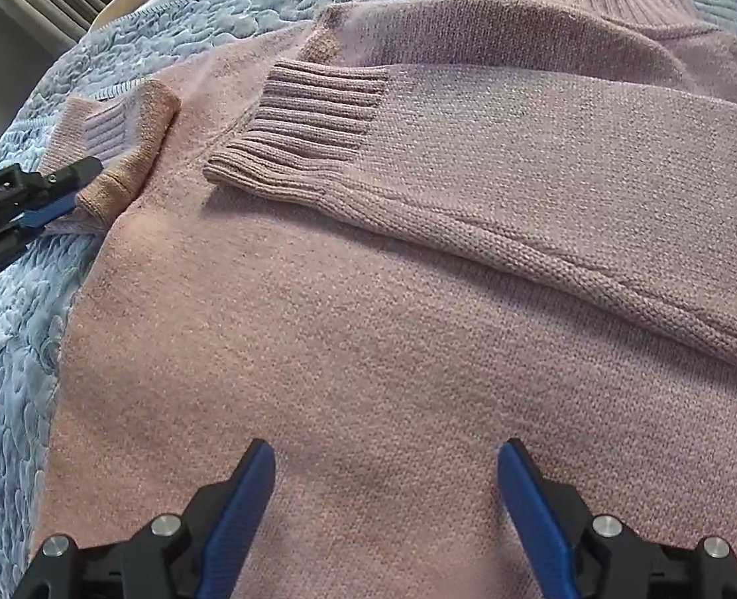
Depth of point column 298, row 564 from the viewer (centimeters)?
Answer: About 11.4 cm
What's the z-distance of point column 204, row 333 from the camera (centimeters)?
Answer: About 16.1 cm
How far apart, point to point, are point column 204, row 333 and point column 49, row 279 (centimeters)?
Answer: About 18.6 cm
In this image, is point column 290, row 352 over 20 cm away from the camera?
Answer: No
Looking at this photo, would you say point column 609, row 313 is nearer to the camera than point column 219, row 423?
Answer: Yes
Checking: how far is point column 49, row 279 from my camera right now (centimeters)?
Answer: About 23.3 cm
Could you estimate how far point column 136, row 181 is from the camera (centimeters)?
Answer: About 21.6 cm
